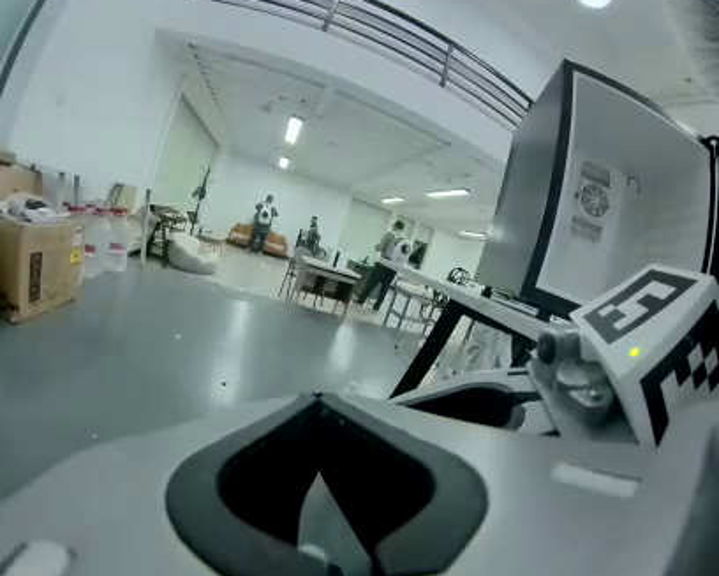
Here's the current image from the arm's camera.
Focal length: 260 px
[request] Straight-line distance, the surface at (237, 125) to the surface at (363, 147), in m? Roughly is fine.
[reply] Approximately 2.85 m.
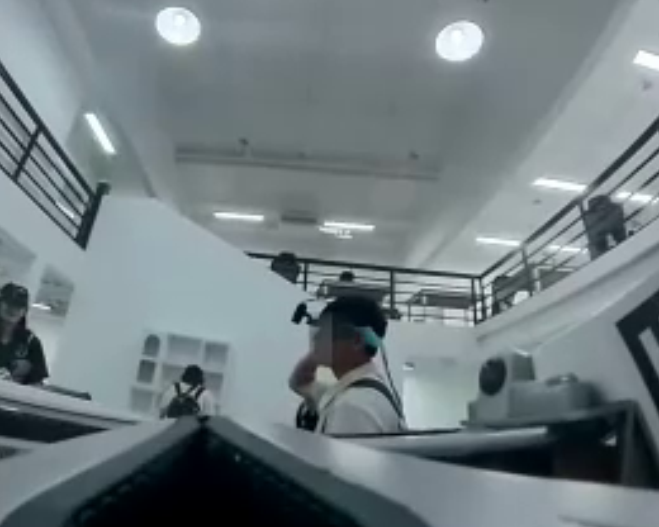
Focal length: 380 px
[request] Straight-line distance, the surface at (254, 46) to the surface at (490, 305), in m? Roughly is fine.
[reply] Approximately 5.74 m.
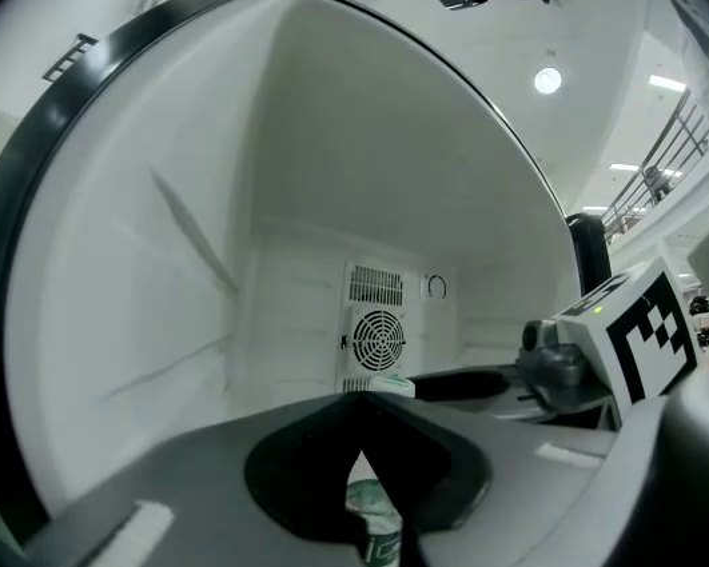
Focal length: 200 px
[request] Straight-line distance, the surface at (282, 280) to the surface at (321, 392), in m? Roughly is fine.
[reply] Approximately 0.14 m.
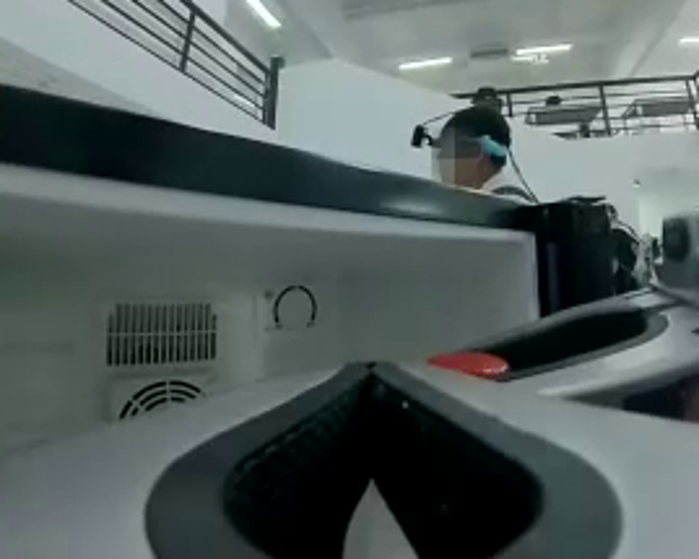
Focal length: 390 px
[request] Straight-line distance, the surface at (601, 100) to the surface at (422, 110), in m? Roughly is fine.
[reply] Approximately 3.21 m.
